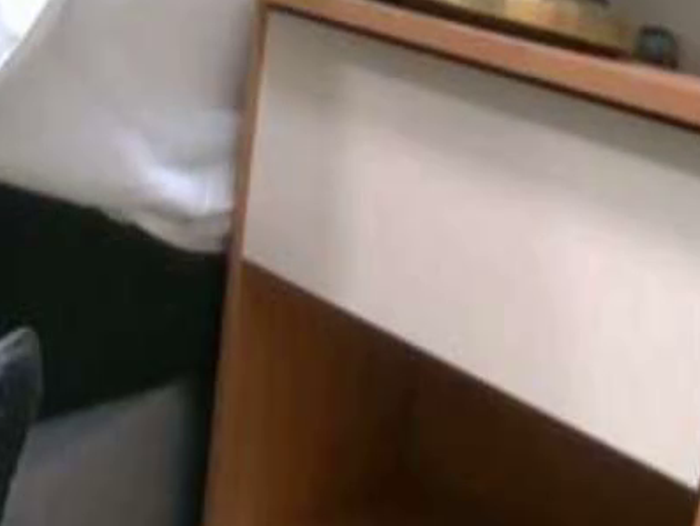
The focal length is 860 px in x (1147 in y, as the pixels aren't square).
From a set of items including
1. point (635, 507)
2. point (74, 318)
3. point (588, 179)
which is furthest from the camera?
point (635, 507)

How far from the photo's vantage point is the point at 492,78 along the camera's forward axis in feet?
1.74

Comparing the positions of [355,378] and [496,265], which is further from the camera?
[355,378]

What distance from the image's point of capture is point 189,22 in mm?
608

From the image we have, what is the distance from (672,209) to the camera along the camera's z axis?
0.47 m

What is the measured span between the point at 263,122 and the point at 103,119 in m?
0.13

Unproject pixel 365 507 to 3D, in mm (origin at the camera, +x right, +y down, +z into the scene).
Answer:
(15, 189, 874)

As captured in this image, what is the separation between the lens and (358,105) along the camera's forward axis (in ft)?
1.96

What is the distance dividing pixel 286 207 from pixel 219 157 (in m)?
0.06

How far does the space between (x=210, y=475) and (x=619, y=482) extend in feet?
1.30

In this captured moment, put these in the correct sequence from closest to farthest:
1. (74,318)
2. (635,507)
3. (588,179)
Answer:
(588,179)
(74,318)
(635,507)

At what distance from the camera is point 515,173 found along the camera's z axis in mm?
528

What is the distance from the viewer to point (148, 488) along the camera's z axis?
0.71 metres

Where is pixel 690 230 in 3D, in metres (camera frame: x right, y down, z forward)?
(0.185, -0.013, 0.471)

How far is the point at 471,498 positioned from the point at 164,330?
0.40 m

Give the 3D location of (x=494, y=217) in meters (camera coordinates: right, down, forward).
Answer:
(0.089, -0.021, 0.540)

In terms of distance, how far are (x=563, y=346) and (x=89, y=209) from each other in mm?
322

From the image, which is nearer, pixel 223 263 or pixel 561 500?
pixel 223 263

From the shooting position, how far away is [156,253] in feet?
2.13

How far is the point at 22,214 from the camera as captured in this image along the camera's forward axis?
1.788 ft

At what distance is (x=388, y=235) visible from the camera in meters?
0.59

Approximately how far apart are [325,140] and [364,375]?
11.27 inches

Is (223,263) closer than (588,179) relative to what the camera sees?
No
